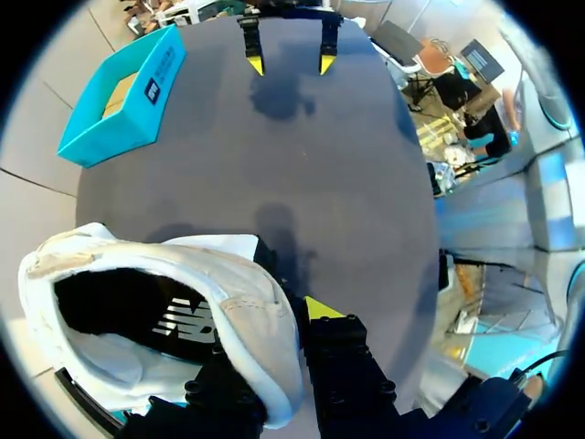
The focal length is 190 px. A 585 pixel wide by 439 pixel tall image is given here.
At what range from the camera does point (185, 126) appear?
0.34m

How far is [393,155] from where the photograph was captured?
37.4 centimetres

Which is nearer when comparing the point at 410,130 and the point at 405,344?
the point at 405,344

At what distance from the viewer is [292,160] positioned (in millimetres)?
351

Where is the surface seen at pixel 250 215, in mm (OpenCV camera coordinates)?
(-70, -15, 335)

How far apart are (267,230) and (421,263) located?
0.34 m

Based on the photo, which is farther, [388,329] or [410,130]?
[410,130]

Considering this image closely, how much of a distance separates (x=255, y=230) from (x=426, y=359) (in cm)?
57.3

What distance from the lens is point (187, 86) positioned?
350 millimetres

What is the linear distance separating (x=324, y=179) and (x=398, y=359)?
0.46 meters

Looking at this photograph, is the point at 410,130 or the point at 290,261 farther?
the point at 410,130

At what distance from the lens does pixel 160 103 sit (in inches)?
12.38

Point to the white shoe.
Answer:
(155, 315)

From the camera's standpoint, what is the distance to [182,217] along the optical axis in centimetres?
32.3

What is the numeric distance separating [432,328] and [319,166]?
493 mm

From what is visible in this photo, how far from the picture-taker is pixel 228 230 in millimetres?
329

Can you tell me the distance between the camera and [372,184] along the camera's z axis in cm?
36.1

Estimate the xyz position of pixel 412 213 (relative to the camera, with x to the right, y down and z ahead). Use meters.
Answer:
(0.267, -0.023, 0.365)
